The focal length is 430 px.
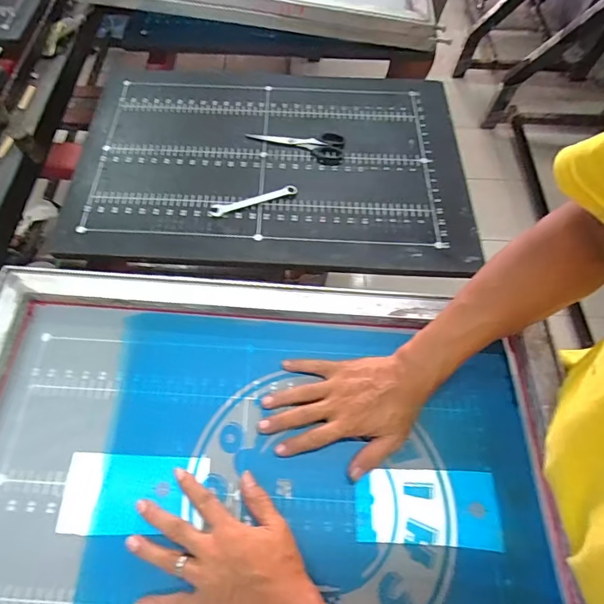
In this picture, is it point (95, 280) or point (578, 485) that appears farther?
point (95, 280)

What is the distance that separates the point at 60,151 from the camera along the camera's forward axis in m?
0.673

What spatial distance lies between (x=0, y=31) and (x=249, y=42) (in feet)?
1.661

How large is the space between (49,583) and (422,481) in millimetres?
380

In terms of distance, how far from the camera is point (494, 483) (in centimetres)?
47.9

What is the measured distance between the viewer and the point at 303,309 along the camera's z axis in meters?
0.523

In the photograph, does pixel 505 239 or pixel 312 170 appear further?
pixel 505 239

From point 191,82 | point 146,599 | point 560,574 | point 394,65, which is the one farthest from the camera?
point 394,65

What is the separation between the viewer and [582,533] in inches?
13.13

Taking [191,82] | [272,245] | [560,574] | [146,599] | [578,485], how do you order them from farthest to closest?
1. [191,82]
2. [272,245]
3. [560,574]
4. [146,599]
5. [578,485]

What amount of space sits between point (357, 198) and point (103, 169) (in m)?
0.394

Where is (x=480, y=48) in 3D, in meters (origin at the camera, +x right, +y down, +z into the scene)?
(0.827, -1.198, 2.068)

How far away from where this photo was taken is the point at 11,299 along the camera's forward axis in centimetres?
48.8

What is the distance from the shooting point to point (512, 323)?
45.5 centimetres

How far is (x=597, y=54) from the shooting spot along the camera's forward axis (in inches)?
81.87

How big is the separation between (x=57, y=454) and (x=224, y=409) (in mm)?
185

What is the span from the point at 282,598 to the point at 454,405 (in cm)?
27.1

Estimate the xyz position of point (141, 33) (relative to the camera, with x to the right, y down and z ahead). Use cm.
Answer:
(-31.9, -53.4, 80.3)

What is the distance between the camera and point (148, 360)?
499 mm

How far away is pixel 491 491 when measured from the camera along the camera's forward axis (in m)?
0.476

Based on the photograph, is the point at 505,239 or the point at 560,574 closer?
the point at 560,574

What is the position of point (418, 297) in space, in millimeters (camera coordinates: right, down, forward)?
(139, -7, 541)

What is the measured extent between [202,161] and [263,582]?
0.555 metres
